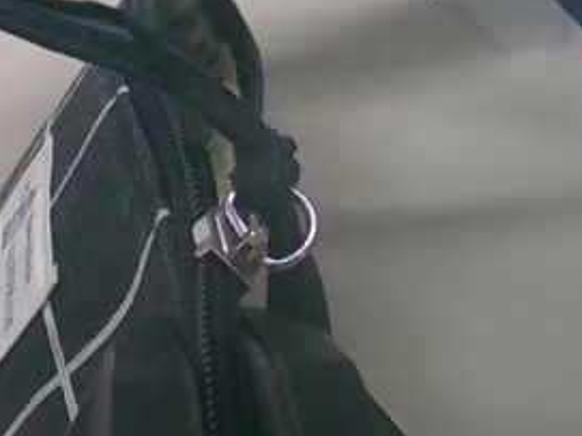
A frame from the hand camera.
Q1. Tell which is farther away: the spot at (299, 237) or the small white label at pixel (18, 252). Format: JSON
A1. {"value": "small white label at pixel (18, 252)"}

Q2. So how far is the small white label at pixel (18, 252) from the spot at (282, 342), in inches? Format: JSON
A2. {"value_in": 4.2}

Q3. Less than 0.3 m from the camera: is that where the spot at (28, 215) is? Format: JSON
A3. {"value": true}

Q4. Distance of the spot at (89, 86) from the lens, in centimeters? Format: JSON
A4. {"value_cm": 17.3}

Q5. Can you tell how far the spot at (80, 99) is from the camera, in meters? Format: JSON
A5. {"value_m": 0.175}

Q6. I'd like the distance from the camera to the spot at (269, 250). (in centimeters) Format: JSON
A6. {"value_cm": 10.8}

